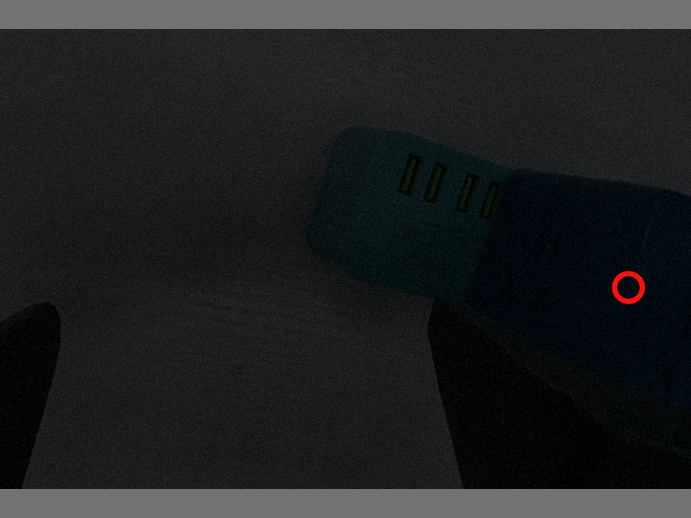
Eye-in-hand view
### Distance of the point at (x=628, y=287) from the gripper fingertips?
9.3 cm

